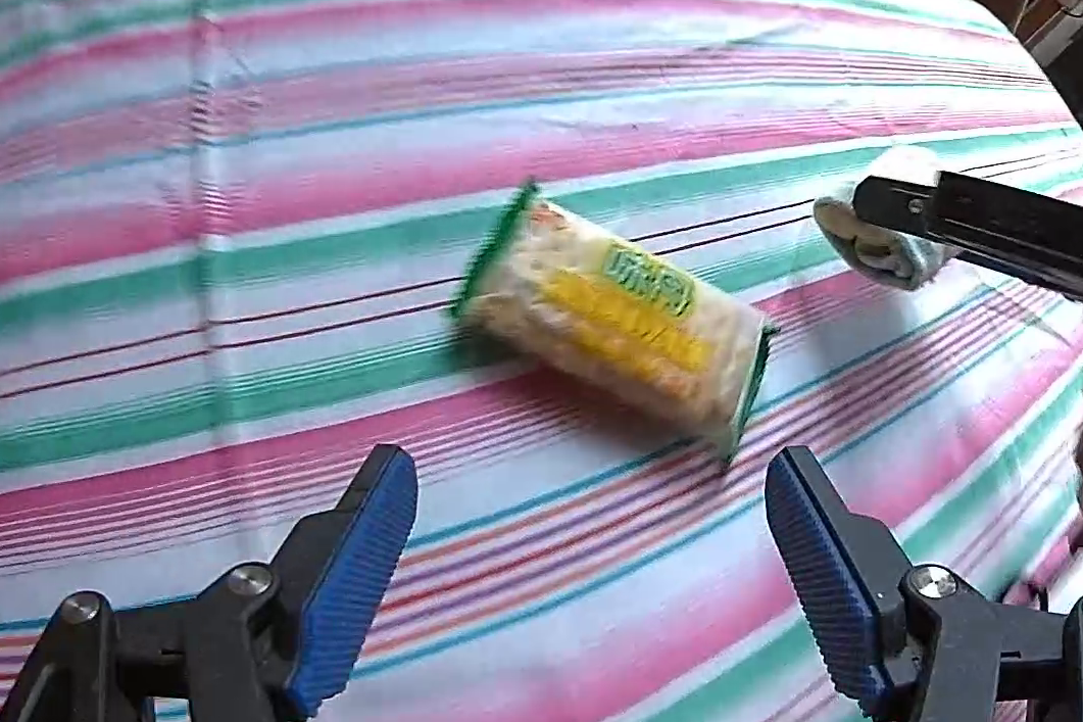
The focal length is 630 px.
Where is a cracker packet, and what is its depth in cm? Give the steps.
Location: (551, 284)
Opposite edges: (483, 246), (758, 384)
Span in the image = √((758 − 483)² + (384 − 246)²) = 308 px
True span ≈ 10.5 cm
Depth = focal length × true span / span in the image = 630 × 10.5 / 308 = 21.5 cm
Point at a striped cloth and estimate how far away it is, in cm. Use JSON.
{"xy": [143, 220], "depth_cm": 17.3}
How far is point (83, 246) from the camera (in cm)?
16.0
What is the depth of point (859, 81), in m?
0.353
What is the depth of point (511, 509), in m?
0.178
